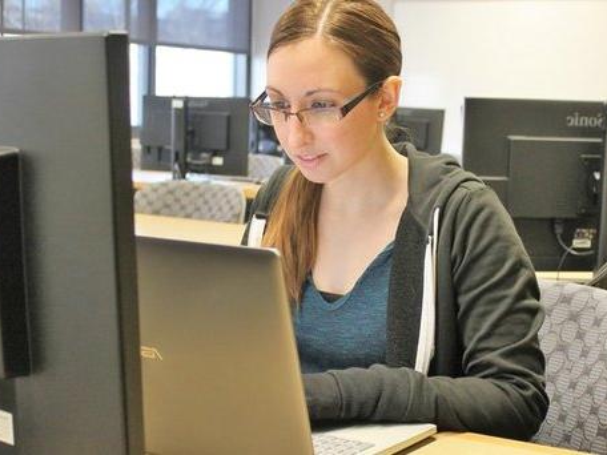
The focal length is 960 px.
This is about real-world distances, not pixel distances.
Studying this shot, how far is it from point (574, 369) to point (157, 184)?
2340 mm

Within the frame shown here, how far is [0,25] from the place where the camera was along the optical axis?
6.37 m

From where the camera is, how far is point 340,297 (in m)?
1.38

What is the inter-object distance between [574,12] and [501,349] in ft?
17.4

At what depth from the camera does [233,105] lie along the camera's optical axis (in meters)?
4.89

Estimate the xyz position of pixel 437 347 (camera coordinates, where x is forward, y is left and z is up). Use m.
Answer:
(1.30, -0.18, -0.16)

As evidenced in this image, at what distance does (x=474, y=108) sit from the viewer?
2676 mm

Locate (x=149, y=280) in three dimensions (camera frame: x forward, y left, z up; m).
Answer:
(0.80, 0.13, -0.04)

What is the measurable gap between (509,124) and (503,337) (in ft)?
5.13

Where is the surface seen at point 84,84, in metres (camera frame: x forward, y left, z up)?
(0.66, 0.15, 0.10)

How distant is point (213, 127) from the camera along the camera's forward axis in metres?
4.93

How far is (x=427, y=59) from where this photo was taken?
6786 millimetres

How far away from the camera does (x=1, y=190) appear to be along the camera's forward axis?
2.30ft

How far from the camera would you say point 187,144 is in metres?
5.00

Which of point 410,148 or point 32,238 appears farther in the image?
point 410,148

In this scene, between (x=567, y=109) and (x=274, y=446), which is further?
(x=567, y=109)

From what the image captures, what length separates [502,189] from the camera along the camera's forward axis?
8.79 ft

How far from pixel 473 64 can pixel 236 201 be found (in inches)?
139

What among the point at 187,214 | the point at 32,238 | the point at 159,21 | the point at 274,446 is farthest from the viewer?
the point at 159,21

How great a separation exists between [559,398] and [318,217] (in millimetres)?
480

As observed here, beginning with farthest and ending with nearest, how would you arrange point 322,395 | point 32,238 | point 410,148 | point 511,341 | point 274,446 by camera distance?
point 410,148 → point 511,341 → point 322,395 → point 274,446 → point 32,238

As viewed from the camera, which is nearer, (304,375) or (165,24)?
(304,375)

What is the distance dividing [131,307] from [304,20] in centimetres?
72
